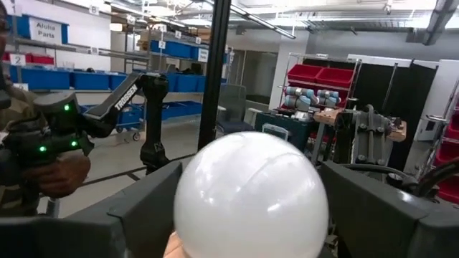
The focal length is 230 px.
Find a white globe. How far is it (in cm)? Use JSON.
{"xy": [251, 212], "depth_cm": 7.6}
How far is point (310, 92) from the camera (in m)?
2.454
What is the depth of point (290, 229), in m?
0.076
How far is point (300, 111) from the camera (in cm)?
240.7
